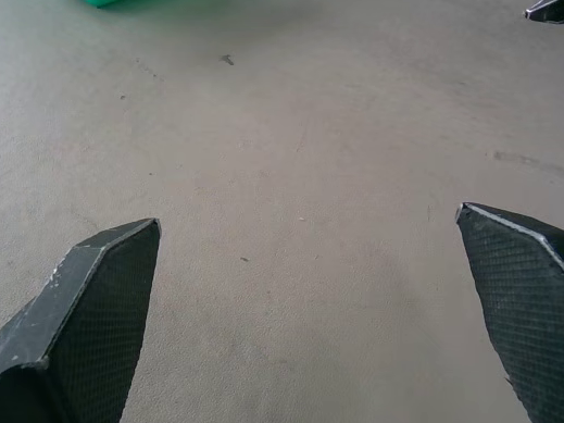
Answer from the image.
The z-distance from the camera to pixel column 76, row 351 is 0.061 m.
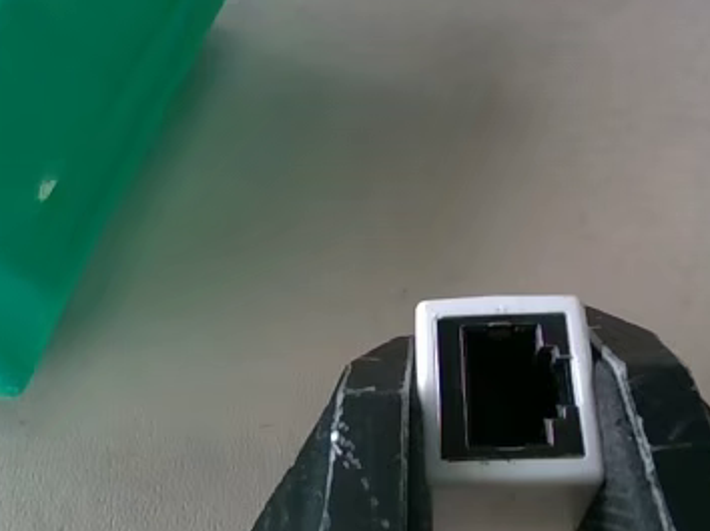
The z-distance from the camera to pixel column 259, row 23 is 0.174 m.
